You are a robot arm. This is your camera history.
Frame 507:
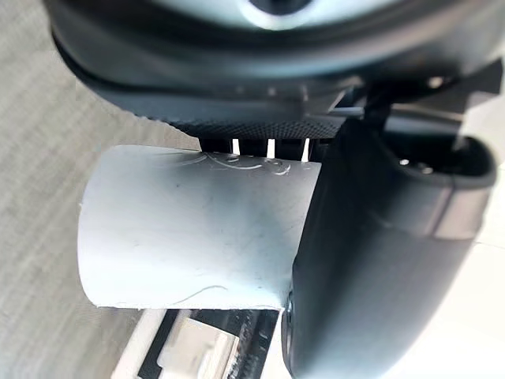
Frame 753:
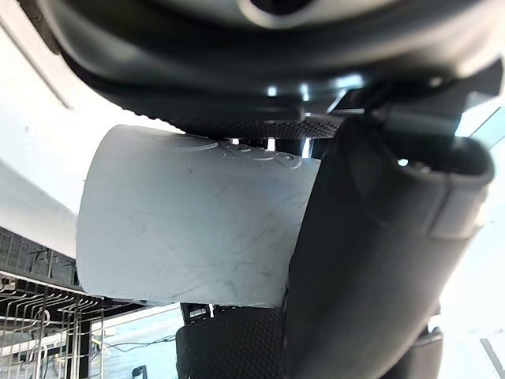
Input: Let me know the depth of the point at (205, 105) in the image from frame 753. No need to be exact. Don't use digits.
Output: six centimetres
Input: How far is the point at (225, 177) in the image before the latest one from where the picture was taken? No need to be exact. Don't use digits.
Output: nine centimetres
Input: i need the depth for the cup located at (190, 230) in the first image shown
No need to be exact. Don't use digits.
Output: eight centimetres
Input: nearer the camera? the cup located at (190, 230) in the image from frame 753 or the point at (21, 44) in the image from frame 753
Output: the cup located at (190, 230) in the image from frame 753
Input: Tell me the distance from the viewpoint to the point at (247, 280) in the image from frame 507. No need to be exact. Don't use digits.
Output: eight centimetres
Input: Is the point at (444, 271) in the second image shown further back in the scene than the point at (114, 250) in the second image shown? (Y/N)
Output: N
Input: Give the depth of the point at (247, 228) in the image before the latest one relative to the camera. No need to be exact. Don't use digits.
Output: eight centimetres
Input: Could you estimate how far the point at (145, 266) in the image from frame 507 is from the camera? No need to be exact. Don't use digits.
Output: eight centimetres
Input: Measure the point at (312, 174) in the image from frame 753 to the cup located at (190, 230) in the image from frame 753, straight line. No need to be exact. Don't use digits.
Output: five centimetres
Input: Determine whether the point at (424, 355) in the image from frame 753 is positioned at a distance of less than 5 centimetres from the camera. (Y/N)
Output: N
